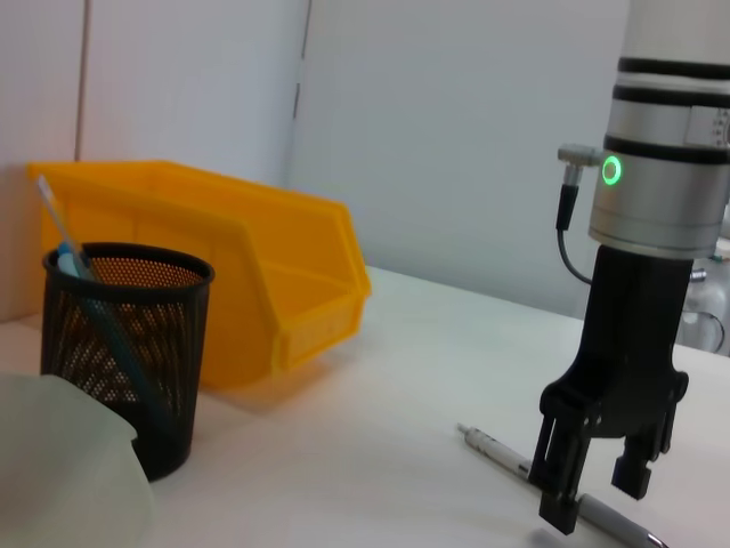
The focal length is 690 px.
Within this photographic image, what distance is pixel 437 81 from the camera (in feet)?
2.75

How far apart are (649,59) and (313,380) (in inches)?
12.42

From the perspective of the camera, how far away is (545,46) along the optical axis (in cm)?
79.4

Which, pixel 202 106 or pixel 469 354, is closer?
pixel 469 354

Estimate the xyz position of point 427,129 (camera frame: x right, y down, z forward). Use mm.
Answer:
(86, -181, 854)

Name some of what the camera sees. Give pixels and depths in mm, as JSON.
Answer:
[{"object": "slim silver pen", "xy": [502, 453], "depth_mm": 429}]

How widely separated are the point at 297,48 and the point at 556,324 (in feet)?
1.50

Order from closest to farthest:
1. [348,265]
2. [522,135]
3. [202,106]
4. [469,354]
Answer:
[348,265]
[469,354]
[202,106]
[522,135]

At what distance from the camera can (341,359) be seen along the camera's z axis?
0.56m

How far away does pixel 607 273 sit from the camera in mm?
309

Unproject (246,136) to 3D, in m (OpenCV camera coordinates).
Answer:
(-0.127, -0.163, 0.804)

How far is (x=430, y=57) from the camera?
837 mm

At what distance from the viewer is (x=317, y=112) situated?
2.940ft

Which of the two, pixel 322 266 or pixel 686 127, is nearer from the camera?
pixel 686 127

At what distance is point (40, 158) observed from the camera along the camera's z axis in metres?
0.51

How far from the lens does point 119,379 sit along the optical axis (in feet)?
1.09

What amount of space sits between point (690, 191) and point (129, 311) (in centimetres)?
24.6

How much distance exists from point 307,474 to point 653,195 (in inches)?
8.98
